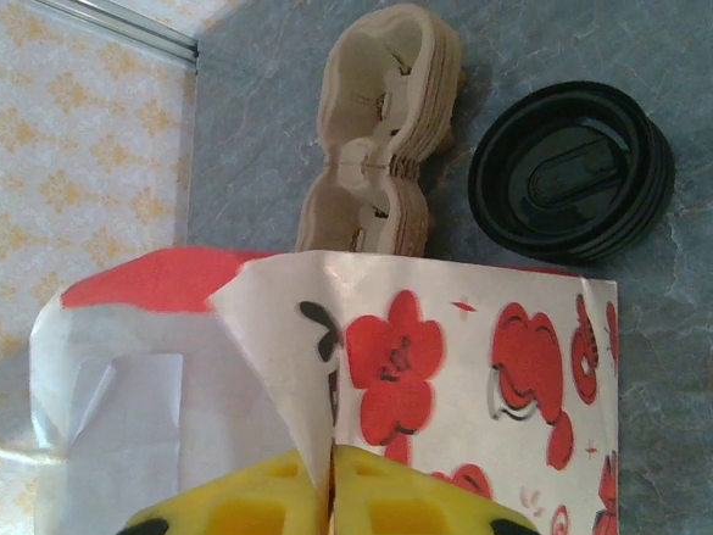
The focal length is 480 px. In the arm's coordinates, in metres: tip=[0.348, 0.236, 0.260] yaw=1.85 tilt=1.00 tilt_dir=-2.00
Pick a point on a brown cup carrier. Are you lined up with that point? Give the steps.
Brown cup carrier: at (391, 76)
Where the gripper would land if it went straight down: (681, 392)
Offset right in the picture ~ -0.157 m
Offset up in the picture ~ 0.232 m
Picture right, in the arm's axes = (cos(yaw), sin(yaw)) = (cos(1.85), sin(1.85)) = (-0.276, 0.961)
Picture up, in the arm's axes = (-sin(yaw), cos(yaw)) = (-0.961, -0.276)
Move = offset right * picture right + offset up * picture up = -0.157 * (-0.276, 0.961) + 0.232 * (-0.961, -0.276) = (-0.180, -0.215) m
Target = tip + move = (0.348, 0.236) + (-0.180, -0.215) = (0.168, 0.021) m
Distance to move = sqrt((-0.180)**2 + (-0.215)**2) = 0.280 m
Lined up (within 0.02 m)? 0.280 >= 0.02, so no
